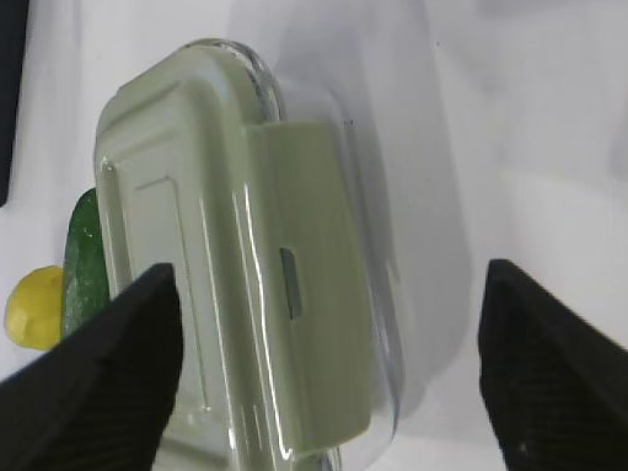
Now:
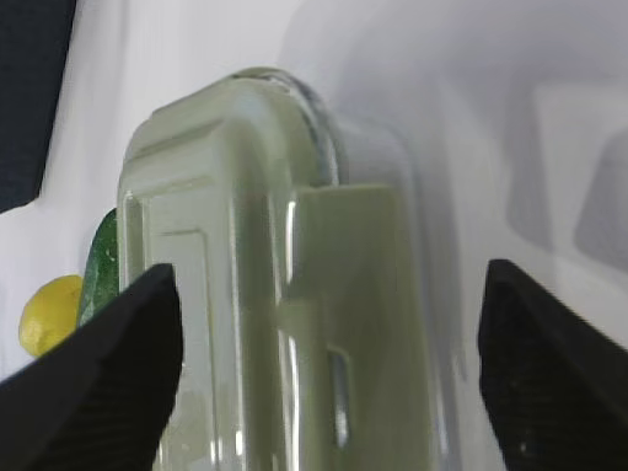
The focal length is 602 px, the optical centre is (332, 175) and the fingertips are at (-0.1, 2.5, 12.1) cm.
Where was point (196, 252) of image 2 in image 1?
[168, 197]
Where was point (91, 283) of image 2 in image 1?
[72, 259]
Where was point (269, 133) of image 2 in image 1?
[221, 88]
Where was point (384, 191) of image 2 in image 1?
[320, 125]
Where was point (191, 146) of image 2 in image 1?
[156, 107]
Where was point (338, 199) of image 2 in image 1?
[281, 132]
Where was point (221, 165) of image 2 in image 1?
[183, 119]
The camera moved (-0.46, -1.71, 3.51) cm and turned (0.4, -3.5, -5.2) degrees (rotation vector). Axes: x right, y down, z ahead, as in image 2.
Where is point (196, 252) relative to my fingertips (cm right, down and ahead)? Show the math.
Same point in image 1: (168, 197)
Lens distortion: small
With the camera's turn undone = (168, 197) rotated by (-0.4, 3.5, 5.2) degrees = (205, 188)
Parallax in y = 188 - 252 = -64 px
Pixels from centre = 188 - 175 = 13 px
Depth = (focal length * move down - pixels from centre * move ahead) / parallax = (602 * (-1.71) - 13 * 3.51) / (-64) = (-1029.42 - 45.63) / (-64) = -1075.05 / (-64) = 16.8 cm
Right of the camera = (x - centre x) * depth / focal length = (196 - 332) * 16.8 / 602 = -3.8 cm
Down from the camera = (y - centre y) * depth / focal length = (252 - 175) * 16.8 / 602 = 2.1 cm
Offset = (right, down, depth) - fingertips = (-3.8, 2.1, 16.8) - (-0.1, 2.5, 12.1) = (-3.7, -0.4, 4.7) cm
Between the fingers? no
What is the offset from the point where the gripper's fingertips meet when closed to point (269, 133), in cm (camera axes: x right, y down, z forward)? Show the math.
Same point in image 1: (221, 88)
Lens distortion: small
With the camera's turn undone = (221, 88) rotated by (-0.4, 3.5, 5.2) degrees = (267, 85)
Parallax in y = 85 - 133 = -48 px
Pixels from centre = 85 - 175 = -90 px
Depth = (focal length * move down - pixels from centre * move ahead) / parallax = (602 * (-1.71) - (-90) * 3.51) / (-48) = (-1029.42 - (-315.9)) / (-48) = -713.52 / (-48) = 14.9 cm
Right of the camera = (x - centre x) * depth / focal length = (269 - 332) * 14.9 / 602 = -1.6 cm
Down from the camera = (y - centre y) * depth / focal length = (133 - 175) * 14.9 / 602 = -1.0 cm
Offset = (right, down, depth) - fingertips = (-1.6, -1.0, 14.9) - (-0.1, 2.5, 12.1) = (-1.5, -3.5, 2.8) cm
Between the fingers? no
